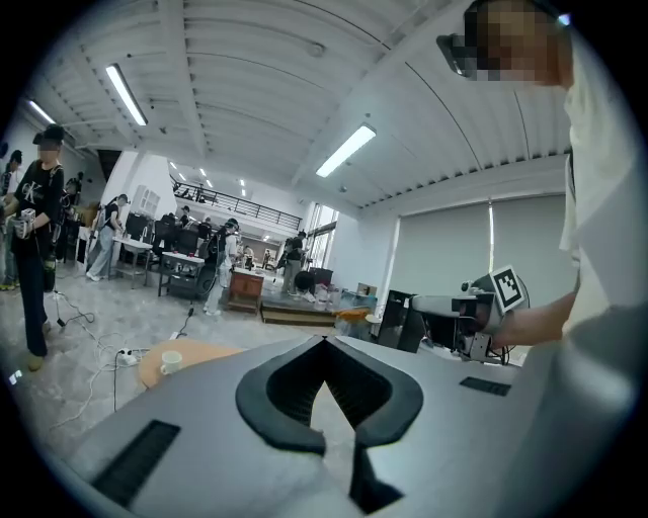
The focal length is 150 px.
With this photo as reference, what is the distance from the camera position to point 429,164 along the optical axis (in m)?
1.756

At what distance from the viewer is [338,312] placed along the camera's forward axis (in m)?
2.262

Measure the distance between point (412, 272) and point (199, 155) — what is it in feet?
15.257

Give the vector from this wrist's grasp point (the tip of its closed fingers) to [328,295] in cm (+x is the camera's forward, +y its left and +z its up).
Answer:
(340.8, -5.6, -86.6)

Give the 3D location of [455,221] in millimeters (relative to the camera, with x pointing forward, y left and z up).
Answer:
(1987, -2088, 585)

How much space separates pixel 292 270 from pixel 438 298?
12.355 ft

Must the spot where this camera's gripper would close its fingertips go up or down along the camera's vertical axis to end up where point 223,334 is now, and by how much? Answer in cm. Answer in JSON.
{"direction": "down", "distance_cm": 98.0}

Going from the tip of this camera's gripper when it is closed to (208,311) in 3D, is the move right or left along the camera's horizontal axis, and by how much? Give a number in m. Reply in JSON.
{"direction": "left", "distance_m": 1.944}

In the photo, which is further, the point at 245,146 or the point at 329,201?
the point at 329,201

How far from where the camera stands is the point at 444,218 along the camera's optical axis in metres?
2.151

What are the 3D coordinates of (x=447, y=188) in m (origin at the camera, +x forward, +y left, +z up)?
(1.912, -1.920, 1.089)

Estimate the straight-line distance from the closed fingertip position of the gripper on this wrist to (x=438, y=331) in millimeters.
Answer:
227

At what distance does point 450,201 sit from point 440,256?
0.903 m

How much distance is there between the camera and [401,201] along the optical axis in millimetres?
2742

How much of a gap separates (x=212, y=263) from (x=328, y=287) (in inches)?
102.48

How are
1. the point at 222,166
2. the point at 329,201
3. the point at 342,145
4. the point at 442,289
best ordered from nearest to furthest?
the point at 342,145 → the point at 442,289 → the point at 222,166 → the point at 329,201

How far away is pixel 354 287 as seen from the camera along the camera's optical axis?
3.629 m

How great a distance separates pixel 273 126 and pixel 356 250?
3147 millimetres

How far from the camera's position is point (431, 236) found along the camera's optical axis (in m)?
2.331

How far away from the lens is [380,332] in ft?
5.856

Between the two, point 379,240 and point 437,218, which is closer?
point 437,218

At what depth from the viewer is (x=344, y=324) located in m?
2.702

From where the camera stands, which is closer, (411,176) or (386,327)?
(386,327)

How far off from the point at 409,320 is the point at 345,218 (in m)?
3.708

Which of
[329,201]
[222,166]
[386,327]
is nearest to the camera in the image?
[386,327]

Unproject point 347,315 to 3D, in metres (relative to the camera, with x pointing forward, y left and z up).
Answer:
(2.154, -0.325, -0.862)

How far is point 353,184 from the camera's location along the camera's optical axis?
2888mm
